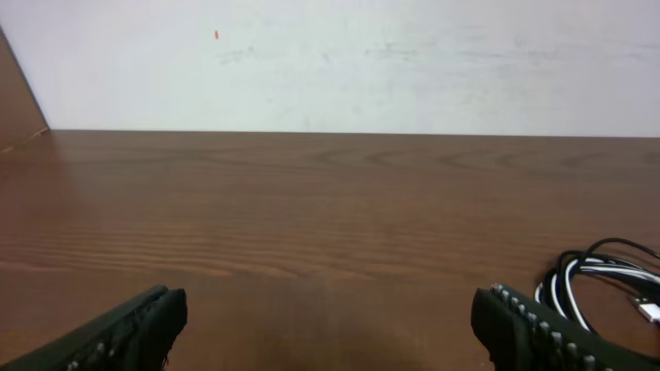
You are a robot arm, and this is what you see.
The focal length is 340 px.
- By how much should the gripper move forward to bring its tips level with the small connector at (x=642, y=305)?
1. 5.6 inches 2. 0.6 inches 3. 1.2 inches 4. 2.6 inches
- 1
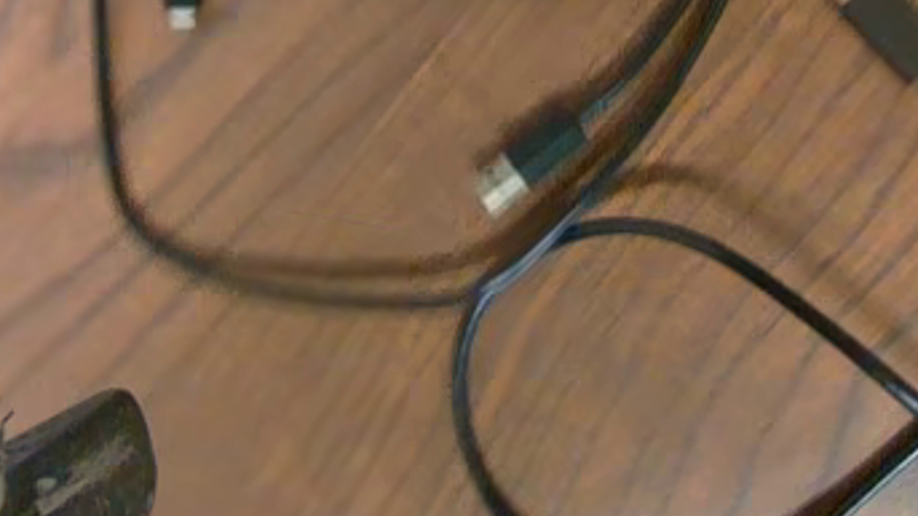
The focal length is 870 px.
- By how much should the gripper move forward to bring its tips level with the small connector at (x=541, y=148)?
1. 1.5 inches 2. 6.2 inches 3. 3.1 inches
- 2
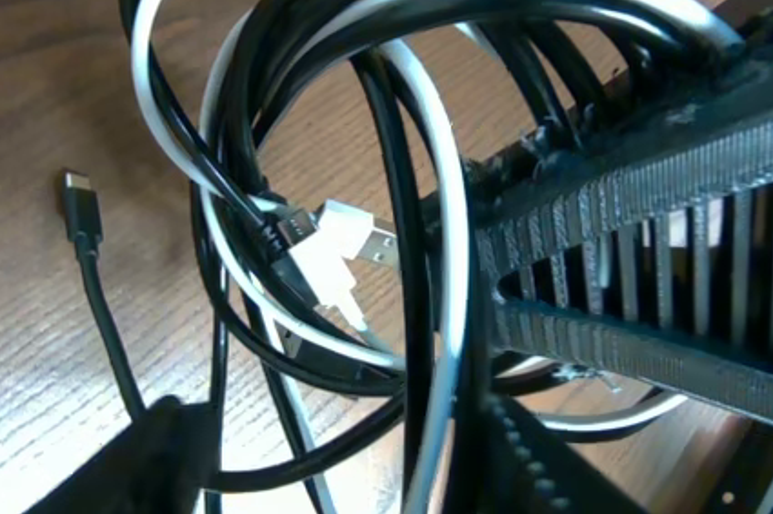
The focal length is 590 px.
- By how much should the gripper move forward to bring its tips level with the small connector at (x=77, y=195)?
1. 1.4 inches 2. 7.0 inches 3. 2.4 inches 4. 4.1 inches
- 4
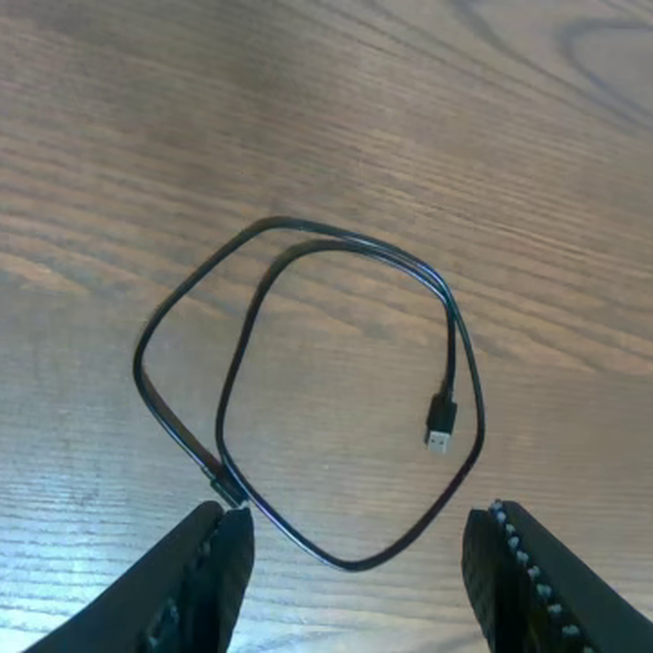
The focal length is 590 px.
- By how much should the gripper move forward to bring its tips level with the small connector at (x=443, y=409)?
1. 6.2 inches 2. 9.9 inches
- 2
